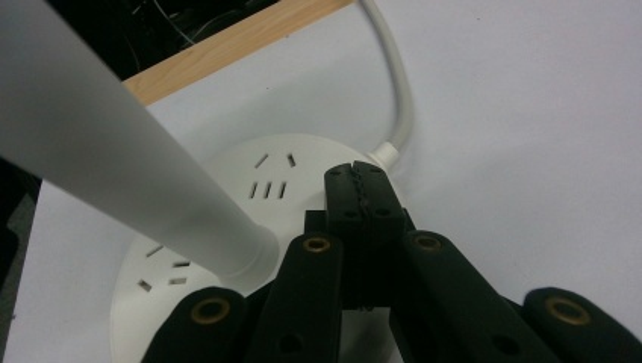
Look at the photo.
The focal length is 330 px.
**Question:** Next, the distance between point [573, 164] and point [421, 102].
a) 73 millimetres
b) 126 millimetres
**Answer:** a

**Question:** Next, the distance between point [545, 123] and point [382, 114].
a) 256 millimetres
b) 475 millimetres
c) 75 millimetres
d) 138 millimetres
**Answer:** c

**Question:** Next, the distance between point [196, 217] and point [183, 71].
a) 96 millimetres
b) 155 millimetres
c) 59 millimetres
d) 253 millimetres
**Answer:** d

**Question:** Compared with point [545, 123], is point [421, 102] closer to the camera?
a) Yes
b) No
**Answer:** b

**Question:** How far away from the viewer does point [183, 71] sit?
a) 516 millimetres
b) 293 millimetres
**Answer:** b

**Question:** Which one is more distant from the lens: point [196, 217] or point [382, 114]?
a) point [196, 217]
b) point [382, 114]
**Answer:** b

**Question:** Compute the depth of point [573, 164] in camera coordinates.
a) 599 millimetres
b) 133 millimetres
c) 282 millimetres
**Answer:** b

